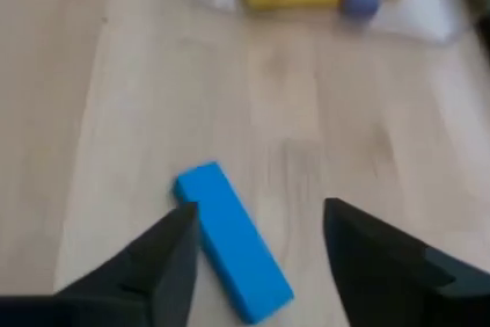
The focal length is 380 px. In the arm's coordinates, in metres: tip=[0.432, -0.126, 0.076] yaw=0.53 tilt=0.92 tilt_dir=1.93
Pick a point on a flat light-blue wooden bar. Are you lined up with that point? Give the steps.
Flat light-blue wooden bar: at (232, 242)
Where the gripper would land if lowered vertically: (210, 276)
Error right in the image ≈ 0.008 m
Error up in the image ≈ 0.014 m
Image right, in the arm's axes = (cos(yaw), sin(yaw)) = (cos(0.53), sin(0.53)) = (0.863, 0.506)
Image up, in the arm's axes = (-sin(yaw), cos(yaw)) = (-0.506, 0.863)
Move = error right × image right + error up × image up = 0.008 × (0.863, 0.506) + 0.014 × (-0.506, 0.863) = (0.000, 0.016) m
Target = tip + move = (0.432, -0.126) + (0.000, 0.016) = (0.432, -0.110) m
Length of the move = √(0.000² + 0.016²) = 0.016 m
Lined up (within 0.02 m)? 0.016 < 0.02, so yes
